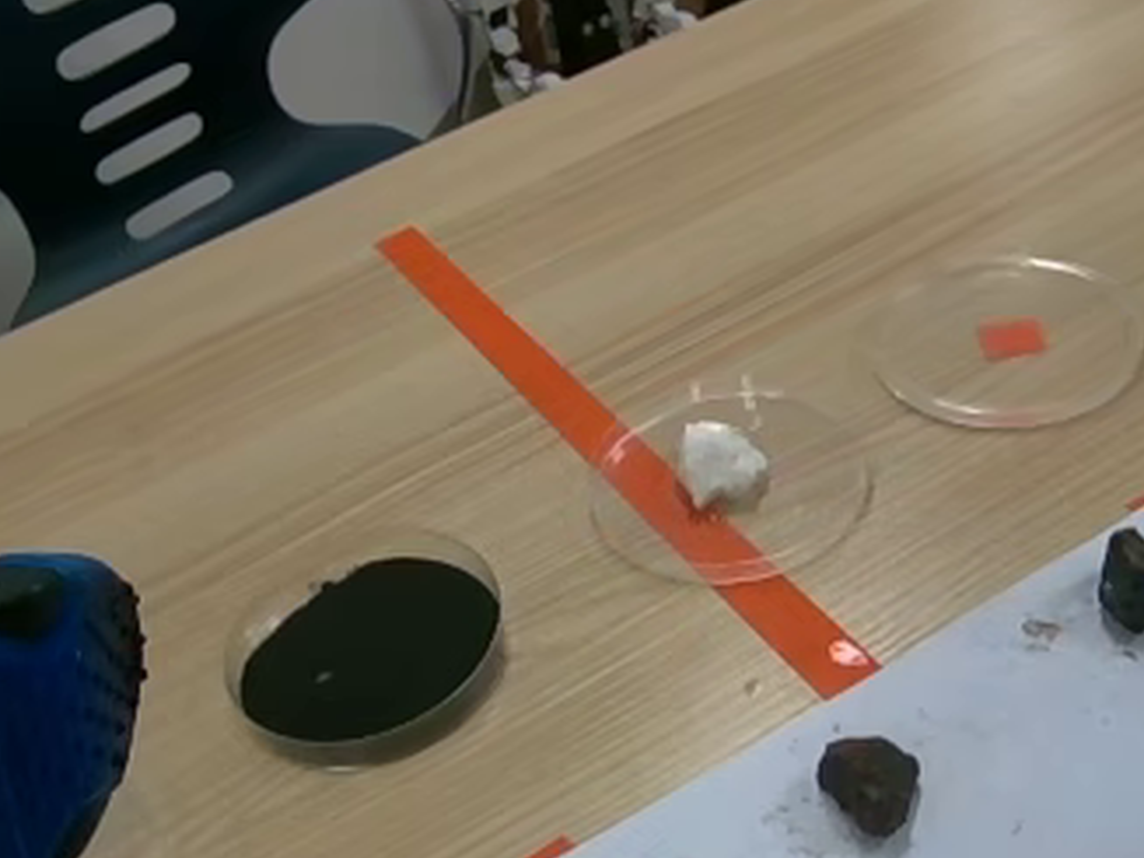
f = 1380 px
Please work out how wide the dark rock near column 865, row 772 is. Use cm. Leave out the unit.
2.5
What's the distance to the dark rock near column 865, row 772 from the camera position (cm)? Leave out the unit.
34.9
